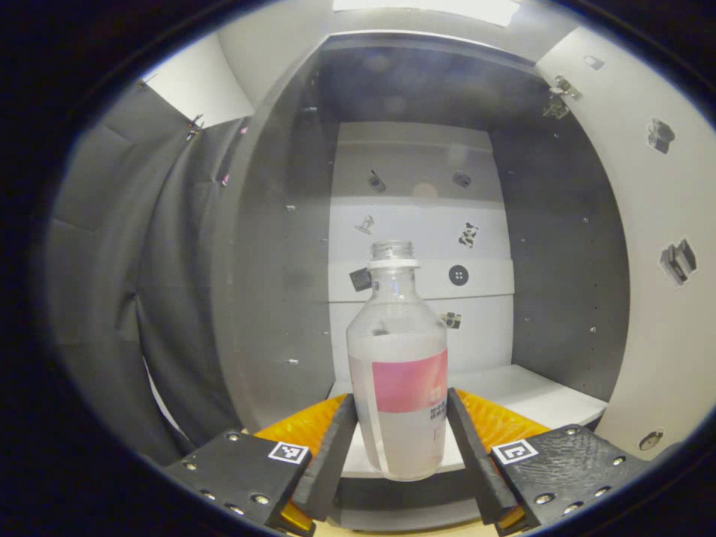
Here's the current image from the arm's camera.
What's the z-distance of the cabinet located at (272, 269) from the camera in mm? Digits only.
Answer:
206
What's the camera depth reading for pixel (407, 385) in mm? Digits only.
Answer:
107
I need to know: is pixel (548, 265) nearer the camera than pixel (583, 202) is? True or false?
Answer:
false
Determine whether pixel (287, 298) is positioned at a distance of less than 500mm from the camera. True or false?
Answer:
true
